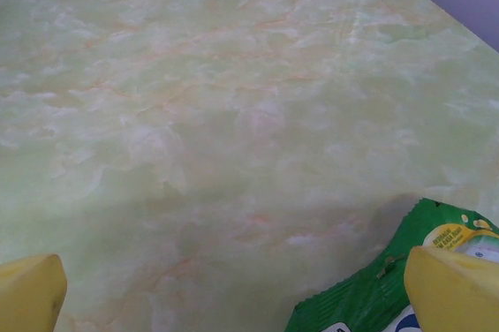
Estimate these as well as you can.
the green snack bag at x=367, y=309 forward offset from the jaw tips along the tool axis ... 2.6 cm
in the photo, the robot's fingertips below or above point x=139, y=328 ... above
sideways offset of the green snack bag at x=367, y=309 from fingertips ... 5.5 cm right
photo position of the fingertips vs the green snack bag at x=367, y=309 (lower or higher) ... higher
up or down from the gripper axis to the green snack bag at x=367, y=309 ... down
